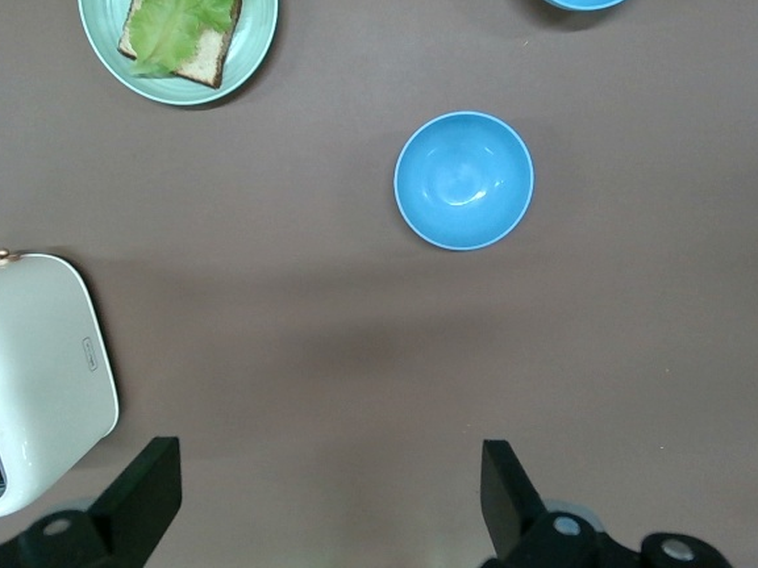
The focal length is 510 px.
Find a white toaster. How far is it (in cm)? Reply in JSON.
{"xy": [29, 400], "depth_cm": 45.7}
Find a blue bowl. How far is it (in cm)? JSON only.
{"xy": [465, 172], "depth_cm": 53.2}
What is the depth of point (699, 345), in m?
0.571
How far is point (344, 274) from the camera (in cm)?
56.9
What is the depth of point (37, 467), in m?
0.465
